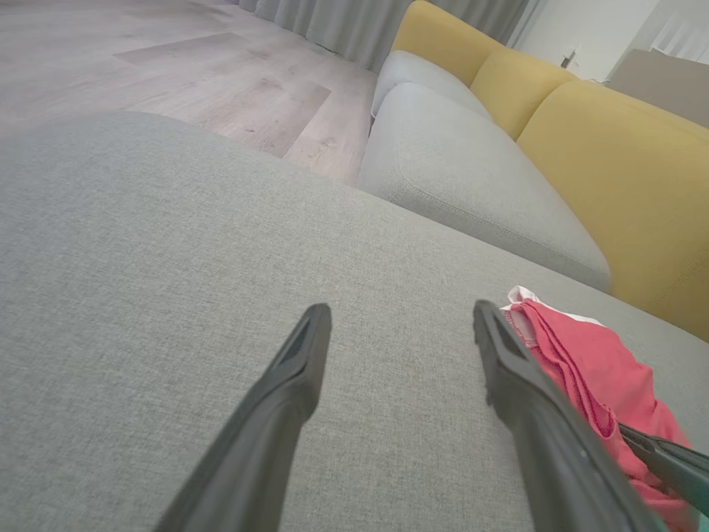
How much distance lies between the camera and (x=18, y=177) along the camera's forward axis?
0.919ft

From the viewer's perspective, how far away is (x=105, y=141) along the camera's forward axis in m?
0.353

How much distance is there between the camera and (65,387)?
0.581ft

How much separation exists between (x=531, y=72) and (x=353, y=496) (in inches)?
81.08

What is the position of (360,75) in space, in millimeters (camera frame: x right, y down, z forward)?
(58, -1555, 3013)

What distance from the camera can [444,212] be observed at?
25.94 inches

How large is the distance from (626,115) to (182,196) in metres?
1.196

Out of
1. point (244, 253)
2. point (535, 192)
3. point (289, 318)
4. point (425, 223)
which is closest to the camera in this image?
point (289, 318)

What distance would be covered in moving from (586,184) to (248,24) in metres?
2.875

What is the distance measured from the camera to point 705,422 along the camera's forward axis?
0.317 meters

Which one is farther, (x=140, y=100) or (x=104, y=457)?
(x=140, y=100)

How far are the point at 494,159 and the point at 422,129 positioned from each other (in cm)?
21.0

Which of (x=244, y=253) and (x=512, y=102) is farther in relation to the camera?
(x=512, y=102)

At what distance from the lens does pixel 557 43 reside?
2.230 meters

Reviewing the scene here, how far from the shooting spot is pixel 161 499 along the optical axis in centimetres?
15.7

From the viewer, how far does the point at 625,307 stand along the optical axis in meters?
0.484

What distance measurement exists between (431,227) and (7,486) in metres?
0.409

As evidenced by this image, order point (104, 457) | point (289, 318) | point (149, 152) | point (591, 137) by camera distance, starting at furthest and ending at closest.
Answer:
point (591, 137) → point (149, 152) → point (289, 318) → point (104, 457)

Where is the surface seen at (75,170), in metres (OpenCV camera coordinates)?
(-0.216, -0.074, 0.304)

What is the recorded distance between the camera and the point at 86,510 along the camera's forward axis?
0.483 feet

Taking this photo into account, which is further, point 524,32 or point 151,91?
point 524,32

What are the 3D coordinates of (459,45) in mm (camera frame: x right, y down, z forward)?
(745, -1577, 2538)

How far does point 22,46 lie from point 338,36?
8.756 feet
